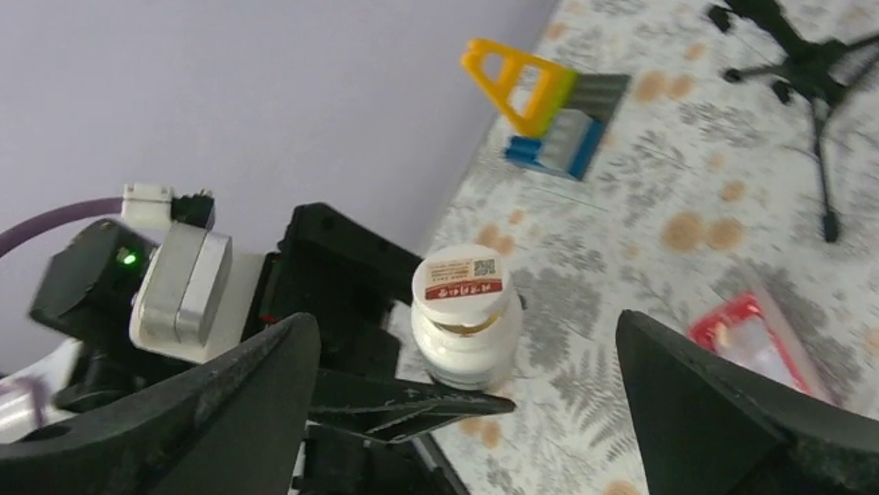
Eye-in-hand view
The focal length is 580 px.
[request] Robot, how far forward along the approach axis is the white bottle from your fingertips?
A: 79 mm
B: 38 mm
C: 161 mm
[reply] B
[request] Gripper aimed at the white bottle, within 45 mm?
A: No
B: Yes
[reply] A
